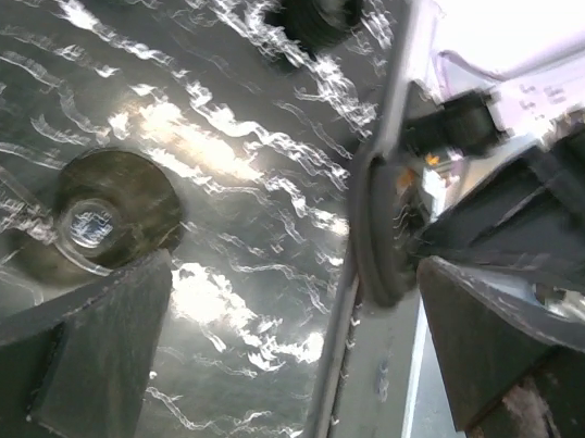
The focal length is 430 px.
please estimate depth for the surface at [387, 384]
Round it. Answer: The camera is 53 cm from the surface at [387, 384].
Where along the depth axis is the surface at [281, 204], counting from the camera? Round it. Answer: 48 cm.
Where along the depth axis is the surface at [271, 89], counting from the camera? Round it. Answer: Around 49 cm.
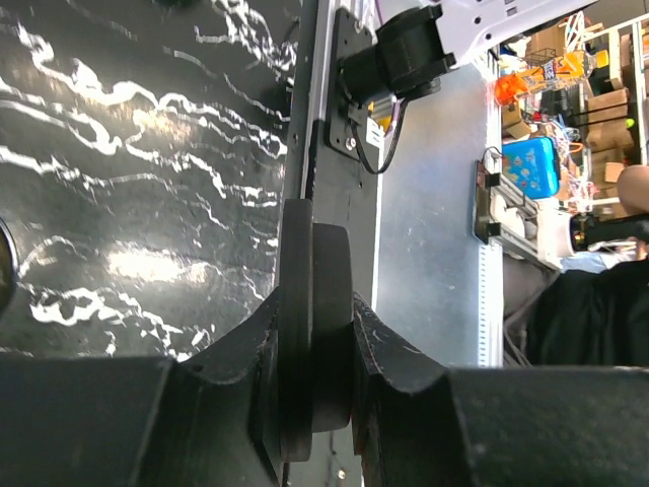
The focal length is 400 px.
please estimate depth for the surface at [621, 302]
Round it. Answer: The camera is 95 cm from the surface at [621, 302].
Where along the depth axis is the surface at [511, 342], counting from the camera? Round it. Answer: 98 cm.
Where along the depth axis is the surface at [611, 111], counting from the camera? Round it. Answer: Around 317 cm.
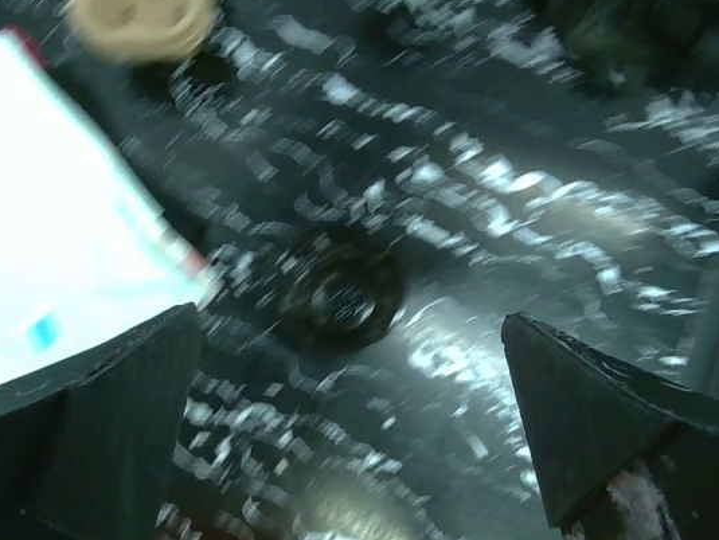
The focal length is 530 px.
please estimate depth for the surface at [245, 398]
Round it. Answer: The camera is 42 cm from the surface at [245, 398].
Where along the depth axis is the surface at [448, 67], counting from the camera? Round it. Answer: 47 cm.
Where along the depth axis is the surface at [187, 155], counting from the camera? Round it. Answer: Around 46 cm.
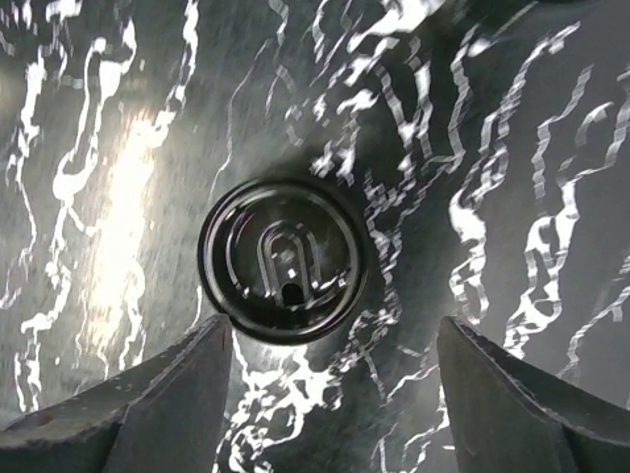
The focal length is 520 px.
please estimate depth for the surface at [98, 241]
Round it. Answer: The camera is 36 cm from the surface at [98, 241].
Where along the depth axis is the surface at [42, 178], counting from the camera? Round it. Answer: 35 cm.
Where along the depth axis is the surface at [110, 248], counting from the camera? Round it. Answer: Around 36 cm.
